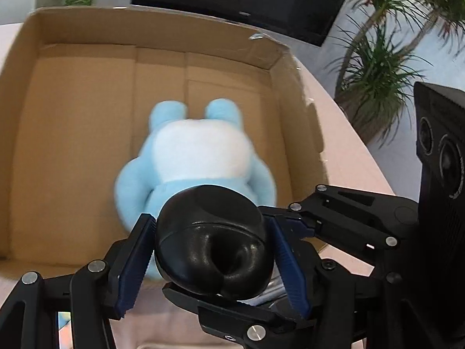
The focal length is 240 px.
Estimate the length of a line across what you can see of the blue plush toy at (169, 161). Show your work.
Real size ≈ 14.9 cm
Opposite edges: (120, 171), (253, 146)
Size in pixels = sqrt((253 - 120)^2 + (171 - 146)^2) = 135 px
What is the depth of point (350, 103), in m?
1.206
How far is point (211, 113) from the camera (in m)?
0.283
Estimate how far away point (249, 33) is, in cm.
35.3
